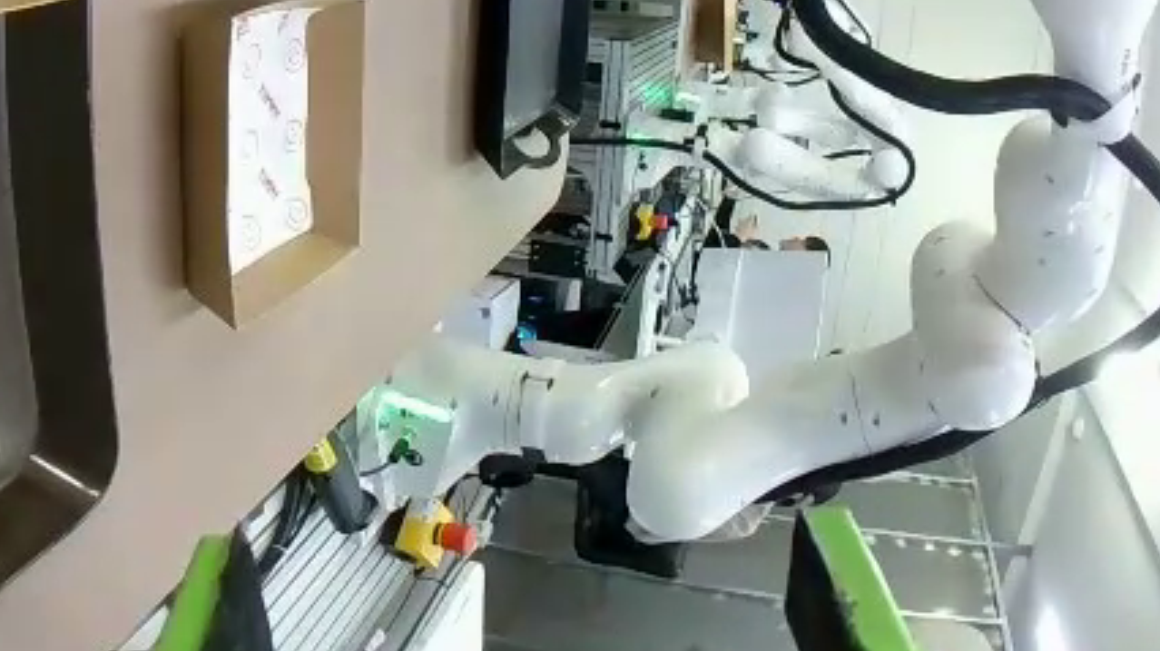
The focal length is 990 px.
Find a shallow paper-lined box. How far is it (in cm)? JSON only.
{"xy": [262, 257], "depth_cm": 50.2}
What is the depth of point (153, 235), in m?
0.415
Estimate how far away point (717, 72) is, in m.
2.995
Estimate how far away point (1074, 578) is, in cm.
337.1
